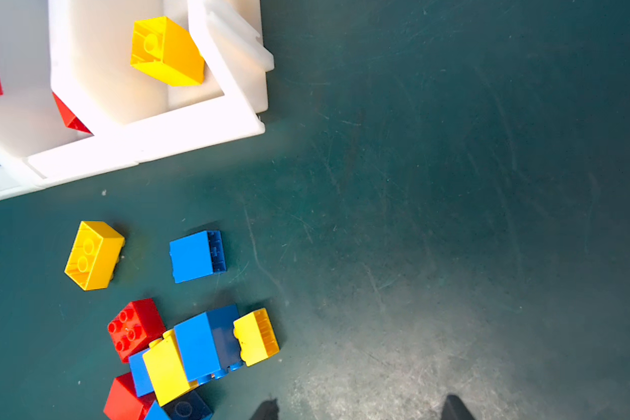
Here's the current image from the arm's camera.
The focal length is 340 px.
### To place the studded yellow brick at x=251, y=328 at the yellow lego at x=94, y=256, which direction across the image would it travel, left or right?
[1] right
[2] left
[2]

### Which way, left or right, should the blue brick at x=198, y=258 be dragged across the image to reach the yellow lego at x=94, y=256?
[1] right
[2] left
[2]

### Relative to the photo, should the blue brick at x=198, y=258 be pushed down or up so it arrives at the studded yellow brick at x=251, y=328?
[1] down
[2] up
[1]

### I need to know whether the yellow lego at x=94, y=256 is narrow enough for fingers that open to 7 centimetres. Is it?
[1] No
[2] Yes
[2]

